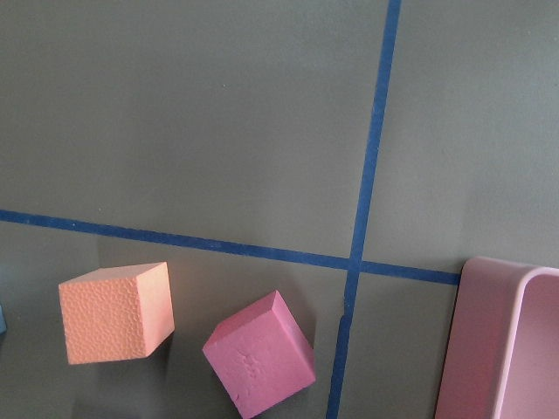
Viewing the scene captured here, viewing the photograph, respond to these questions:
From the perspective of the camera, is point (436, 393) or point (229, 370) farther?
point (436, 393)

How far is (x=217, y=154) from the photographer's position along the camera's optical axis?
343mm

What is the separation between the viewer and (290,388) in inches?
11.37

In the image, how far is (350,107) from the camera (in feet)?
1.098

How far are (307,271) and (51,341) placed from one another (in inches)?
9.39

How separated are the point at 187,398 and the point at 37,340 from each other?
0.144m

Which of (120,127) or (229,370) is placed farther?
(120,127)

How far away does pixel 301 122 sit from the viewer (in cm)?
33.8

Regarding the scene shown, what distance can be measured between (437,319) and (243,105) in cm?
24.3

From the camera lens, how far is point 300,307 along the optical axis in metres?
0.345

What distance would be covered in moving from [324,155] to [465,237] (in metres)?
0.135

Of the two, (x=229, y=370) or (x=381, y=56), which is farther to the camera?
(x=381, y=56)

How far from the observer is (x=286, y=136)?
0.339 m

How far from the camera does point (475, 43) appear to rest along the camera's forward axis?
0.326 m

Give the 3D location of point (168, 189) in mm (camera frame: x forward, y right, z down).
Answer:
(347, -97, -16)

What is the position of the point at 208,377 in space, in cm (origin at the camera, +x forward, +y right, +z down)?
(35.3, -6.3, 14.8)

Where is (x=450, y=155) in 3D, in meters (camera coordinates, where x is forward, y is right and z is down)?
(0.332, 0.139, -0.043)

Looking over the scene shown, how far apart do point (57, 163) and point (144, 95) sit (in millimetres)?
98

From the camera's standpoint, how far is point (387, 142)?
0.334 metres

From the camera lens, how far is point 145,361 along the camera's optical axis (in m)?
0.356

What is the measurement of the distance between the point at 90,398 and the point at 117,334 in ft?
0.385
